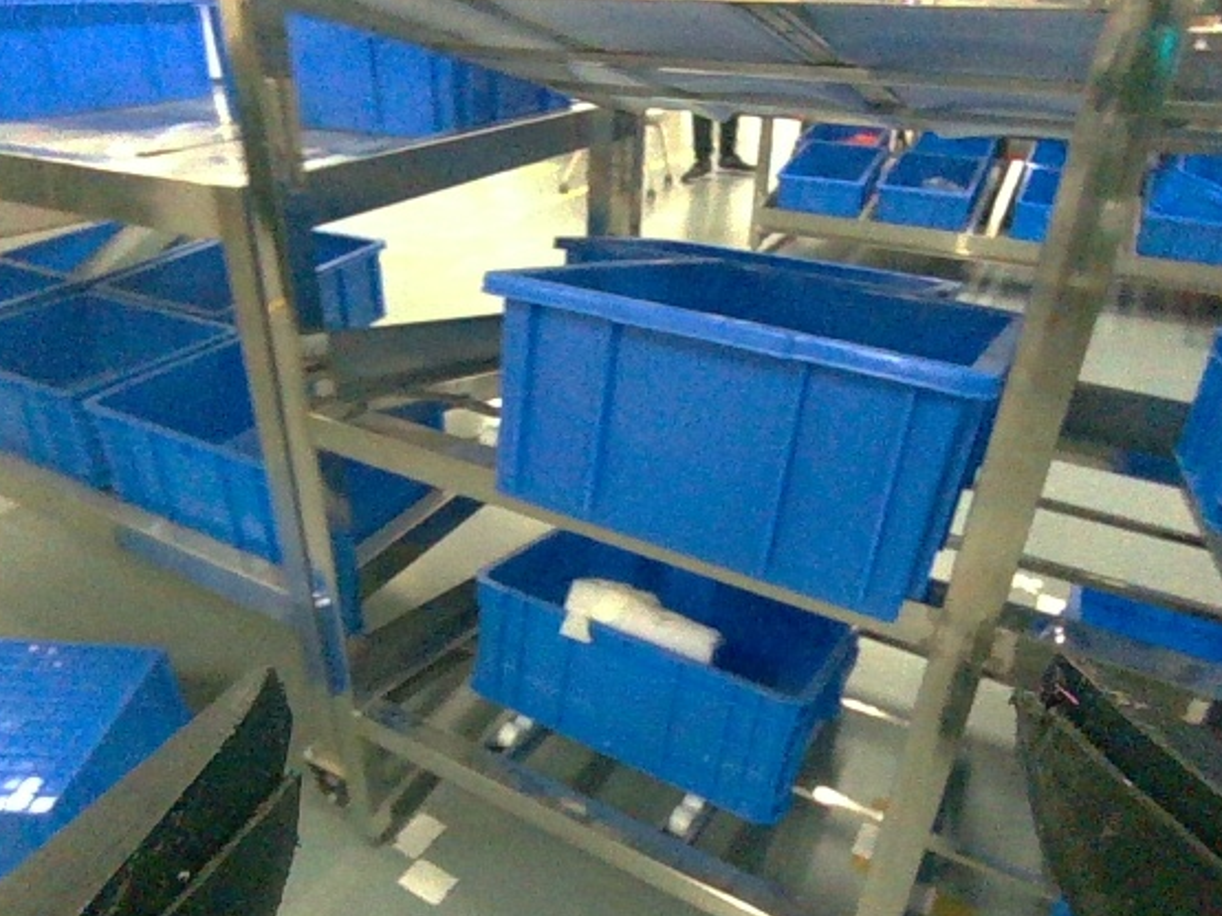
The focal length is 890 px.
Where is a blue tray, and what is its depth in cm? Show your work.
Location: (802, 412)
Opposite edges: (503, 379), (968, 470)
Apparent size = sqrt((968 - 503)^2 + (470 - 379)^2) = 474 px
Actual size: about 33.0 cm
Distance = focal length * actual size / apparent size = 890 * 33.0 / 474 = 62.0 cm
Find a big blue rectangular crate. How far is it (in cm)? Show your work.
Location: (725, 727)
Opposite edges: (480, 617), (816, 729)
Apparent size = sqrt((816 - 480)^2 + (729 - 617)^2) = 354 px
Actual size: about 41.4 cm
Distance = focal length * actual size / apparent size = 890 * 41.4 / 354 = 104.1 cm
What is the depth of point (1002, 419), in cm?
56.1
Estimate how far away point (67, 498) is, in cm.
133.9
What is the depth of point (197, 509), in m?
1.229
